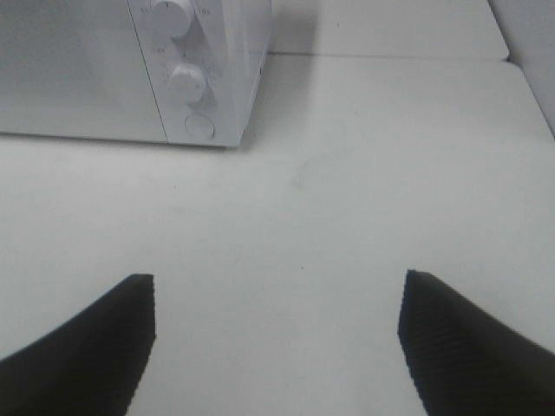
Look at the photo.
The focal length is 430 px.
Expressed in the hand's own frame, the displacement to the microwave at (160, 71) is 117 mm to the left, 26 mm up and 383 mm forward.
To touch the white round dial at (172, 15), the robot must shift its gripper 90 mm to the left, 81 mm up and 333 mm forward.
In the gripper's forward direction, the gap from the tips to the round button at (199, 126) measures 410 mm.
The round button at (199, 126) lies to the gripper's left.
